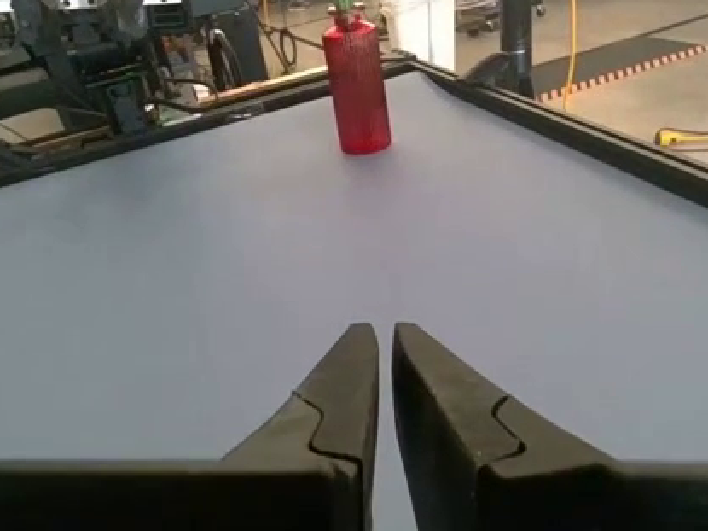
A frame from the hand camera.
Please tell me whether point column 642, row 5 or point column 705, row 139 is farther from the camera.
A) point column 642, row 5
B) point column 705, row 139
A

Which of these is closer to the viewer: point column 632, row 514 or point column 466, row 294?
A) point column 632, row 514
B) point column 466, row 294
A

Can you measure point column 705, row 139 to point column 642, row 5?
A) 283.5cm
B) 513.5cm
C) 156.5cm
A

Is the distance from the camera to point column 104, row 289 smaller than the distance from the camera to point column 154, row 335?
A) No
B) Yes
A

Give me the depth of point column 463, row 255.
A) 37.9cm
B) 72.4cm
A

